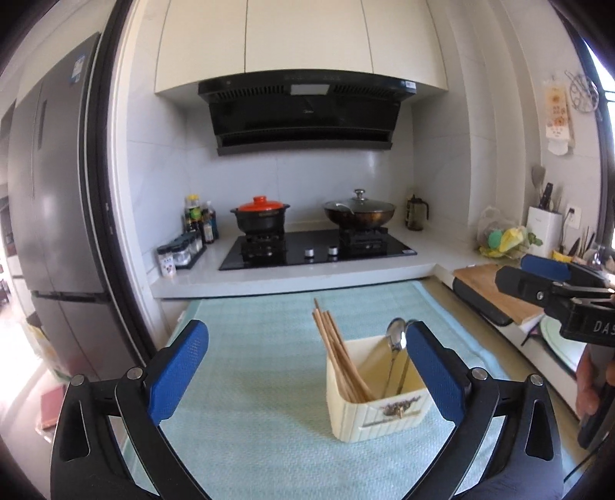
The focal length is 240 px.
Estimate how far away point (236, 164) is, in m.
1.141
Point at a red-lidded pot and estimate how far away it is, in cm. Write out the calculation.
Pixel: (261, 215)
Opposite edges: (235, 216), (284, 213)
Apparent span = sqrt((284 - 235)^2 + (216 - 213)^2) = 49 px
Real span: about 20.1 cm
Distance from the camera = focal length * real span / apparent span = 240 * 20.1 / 49 = 98.4 cm
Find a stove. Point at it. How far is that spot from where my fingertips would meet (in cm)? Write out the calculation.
Where the fingertips would meet: pixel (305, 316), depth: about 13.1 cm
Stove: pixel (366, 242), depth: about 96.9 cm
Forward = object depth - fingertip depth = 96.9 - 13.1 = 83.8 cm
Right of the fingertips: about 25.2 cm
Down from the fingertips: about -8.8 cm
Total distance = sqrt(forward^2 + right^2 + down^2) = sqrt(83.8^2 + 25.2^2 + (-8.8)^2) = 87.9 cm
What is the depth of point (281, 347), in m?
0.526
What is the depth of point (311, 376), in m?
0.440
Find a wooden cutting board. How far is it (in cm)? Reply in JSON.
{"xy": [479, 278], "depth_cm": 59.4}
